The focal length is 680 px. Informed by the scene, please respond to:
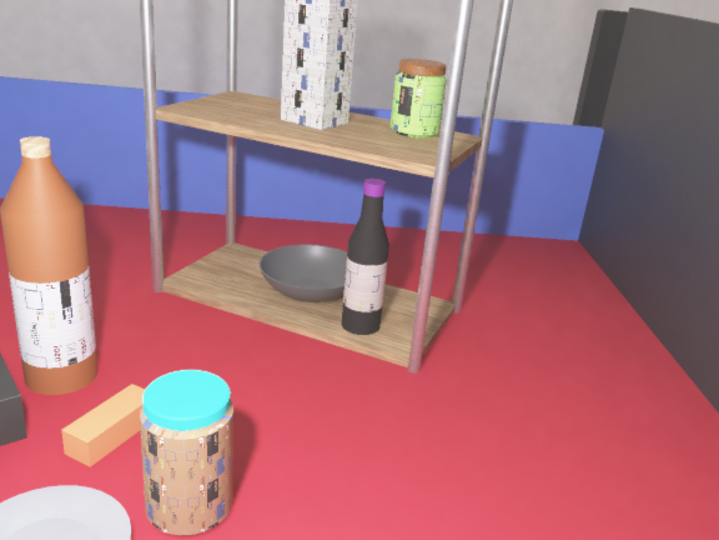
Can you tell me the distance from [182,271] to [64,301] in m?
0.361

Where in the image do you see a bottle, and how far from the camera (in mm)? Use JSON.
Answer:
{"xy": [366, 265], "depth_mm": 975}

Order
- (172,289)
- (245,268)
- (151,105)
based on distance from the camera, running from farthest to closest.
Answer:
(245,268) → (172,289) → (151,105)

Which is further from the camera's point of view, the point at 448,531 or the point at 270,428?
the point at 270,428

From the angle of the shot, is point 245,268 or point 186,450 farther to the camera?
point 245,268

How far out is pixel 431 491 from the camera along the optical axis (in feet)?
2.471

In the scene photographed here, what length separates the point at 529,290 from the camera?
4.099 feet

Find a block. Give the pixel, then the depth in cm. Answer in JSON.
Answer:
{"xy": [104, 426], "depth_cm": 75.3}

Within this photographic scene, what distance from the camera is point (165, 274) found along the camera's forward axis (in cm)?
118.2

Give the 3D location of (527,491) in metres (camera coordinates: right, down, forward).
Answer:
(0.190, 0.250, 0.766)

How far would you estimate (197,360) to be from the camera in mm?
949

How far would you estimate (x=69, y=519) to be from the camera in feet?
2.201

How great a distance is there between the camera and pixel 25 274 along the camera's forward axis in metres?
0.783

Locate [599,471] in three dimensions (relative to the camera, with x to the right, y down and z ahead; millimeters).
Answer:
(286, 240, 807)

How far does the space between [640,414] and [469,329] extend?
0.943 ft

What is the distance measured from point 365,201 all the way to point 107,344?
0.416 m

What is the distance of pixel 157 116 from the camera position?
1.002 metres

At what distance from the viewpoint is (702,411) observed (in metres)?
0.940

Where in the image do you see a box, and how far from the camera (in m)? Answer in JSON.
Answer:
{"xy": [317, 53], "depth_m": 0.938}

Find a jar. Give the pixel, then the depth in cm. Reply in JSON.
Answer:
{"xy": [187, 451], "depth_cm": 62.1}

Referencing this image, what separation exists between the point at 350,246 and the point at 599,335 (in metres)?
0.453
